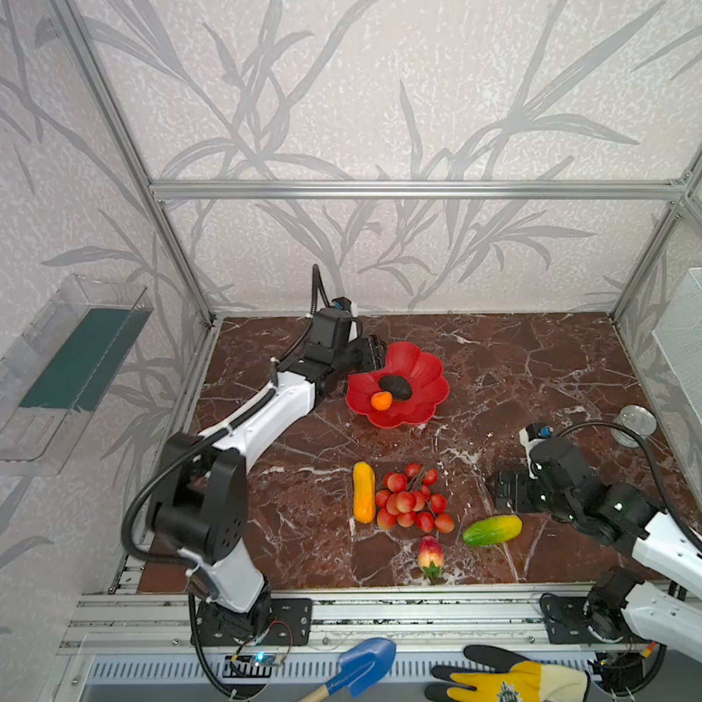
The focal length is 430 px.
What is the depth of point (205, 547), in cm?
46.8
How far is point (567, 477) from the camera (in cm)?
60.0
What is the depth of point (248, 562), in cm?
62.2
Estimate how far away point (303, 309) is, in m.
1.269
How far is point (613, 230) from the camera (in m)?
1.082
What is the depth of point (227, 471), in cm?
45.9
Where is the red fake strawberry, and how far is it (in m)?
(430, 556), 0.784 m
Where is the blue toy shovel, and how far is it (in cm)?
(364, 661), 71.6 cm
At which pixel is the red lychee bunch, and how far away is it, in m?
(407, 499), 0.816 m
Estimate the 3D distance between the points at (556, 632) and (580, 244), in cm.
87.4
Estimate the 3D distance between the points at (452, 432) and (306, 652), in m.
0.510
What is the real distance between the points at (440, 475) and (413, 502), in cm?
13.1
